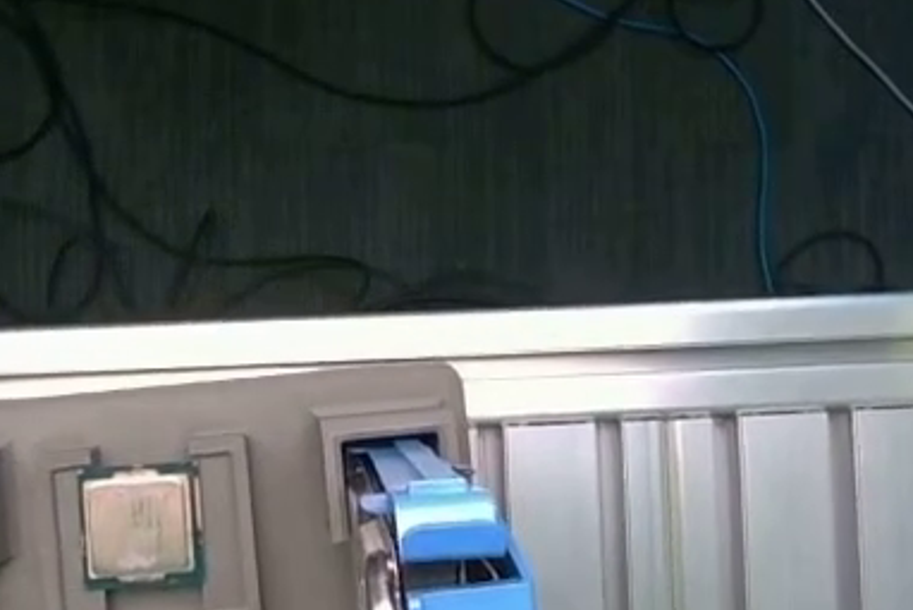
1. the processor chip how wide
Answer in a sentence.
To grasp the processor chip, the gripper must open about 1.3 inches.
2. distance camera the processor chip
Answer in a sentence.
The range from the camera to the processor chip is 11.3 inches.
